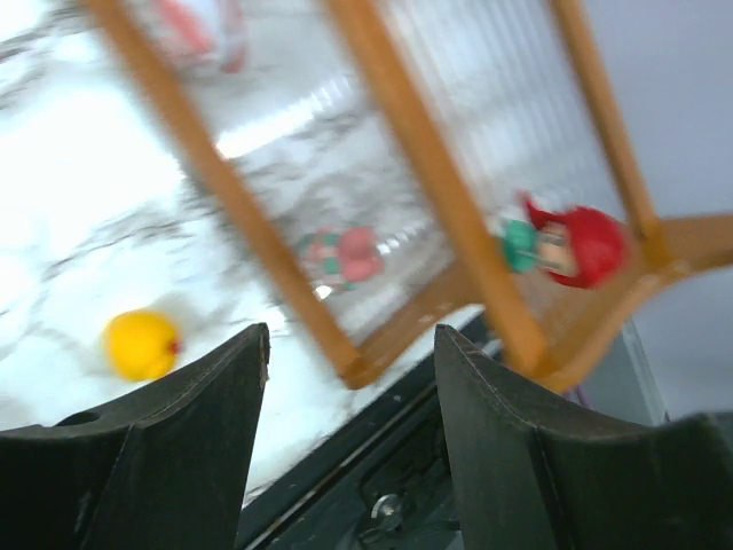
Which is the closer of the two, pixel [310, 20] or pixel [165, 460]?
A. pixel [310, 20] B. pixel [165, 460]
B
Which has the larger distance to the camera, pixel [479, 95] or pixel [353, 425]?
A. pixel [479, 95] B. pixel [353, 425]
A
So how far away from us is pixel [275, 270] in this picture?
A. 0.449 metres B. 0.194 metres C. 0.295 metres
C
